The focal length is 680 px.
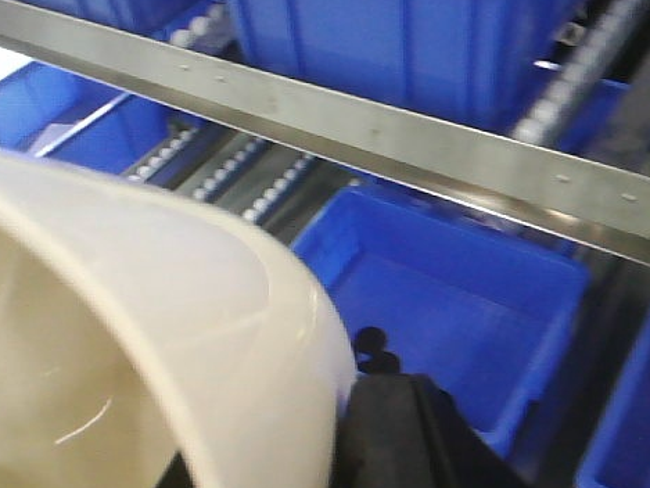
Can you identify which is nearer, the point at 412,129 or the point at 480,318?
the point at 412,129

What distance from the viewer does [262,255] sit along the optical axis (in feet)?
0.40

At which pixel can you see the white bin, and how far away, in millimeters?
(82,345), 168 millimeters

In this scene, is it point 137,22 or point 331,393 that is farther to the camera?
point 137,22

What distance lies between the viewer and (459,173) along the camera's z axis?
2.235 ft

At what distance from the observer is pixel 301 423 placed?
3.79 inches

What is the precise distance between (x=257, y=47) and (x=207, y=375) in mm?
741

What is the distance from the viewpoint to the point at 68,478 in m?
0.16

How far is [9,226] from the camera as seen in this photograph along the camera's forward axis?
83mm

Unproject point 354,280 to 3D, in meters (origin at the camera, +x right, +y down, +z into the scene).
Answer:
(0.051, 0.064, 1.200)

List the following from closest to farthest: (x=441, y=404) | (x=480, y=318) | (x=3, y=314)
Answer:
(x=441, y=404) < (x=3, y=314) < (x=480, y=318)

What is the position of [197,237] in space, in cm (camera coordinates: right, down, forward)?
(-2.1, -0.1, 11.5)

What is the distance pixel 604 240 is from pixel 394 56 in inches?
10.21

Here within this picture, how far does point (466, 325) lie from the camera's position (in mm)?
1098

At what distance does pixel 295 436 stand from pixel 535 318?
3.427ft

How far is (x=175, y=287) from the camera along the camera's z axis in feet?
0.31

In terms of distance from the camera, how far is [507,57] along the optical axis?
2.082 ft

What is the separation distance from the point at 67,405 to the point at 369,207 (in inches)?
39.59
